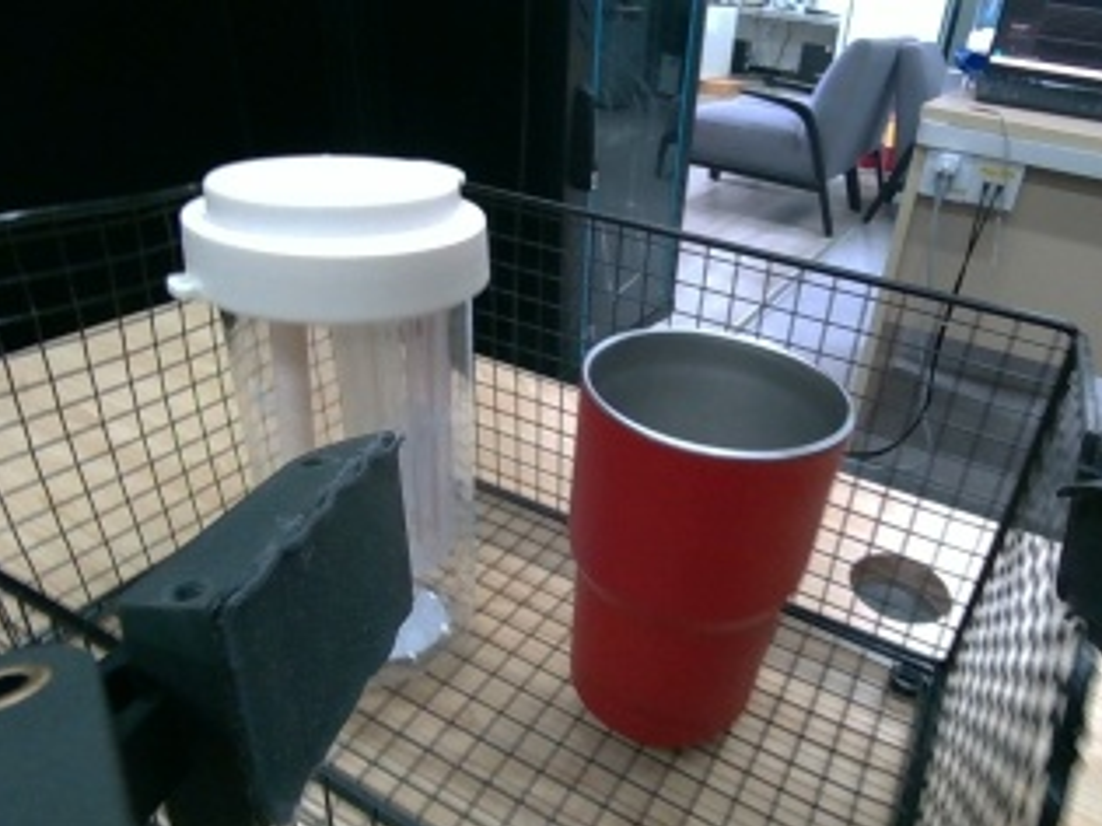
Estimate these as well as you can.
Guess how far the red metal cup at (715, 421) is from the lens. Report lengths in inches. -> It's 11.0 inches away.
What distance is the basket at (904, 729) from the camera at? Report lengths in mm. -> 299 millimetres.
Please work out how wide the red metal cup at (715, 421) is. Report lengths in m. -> Around 0.075 metres across.
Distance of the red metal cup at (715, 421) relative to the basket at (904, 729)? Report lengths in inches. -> approx 5.7 inches
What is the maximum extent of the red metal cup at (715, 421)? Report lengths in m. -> I'd say 0.144 metres.
